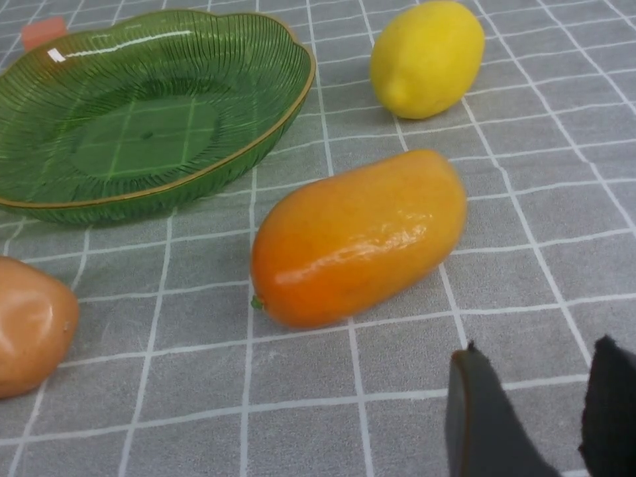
Locate a mango with one point.
=> 356,234
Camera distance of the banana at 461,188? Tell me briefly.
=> There isn't a banana in this view.
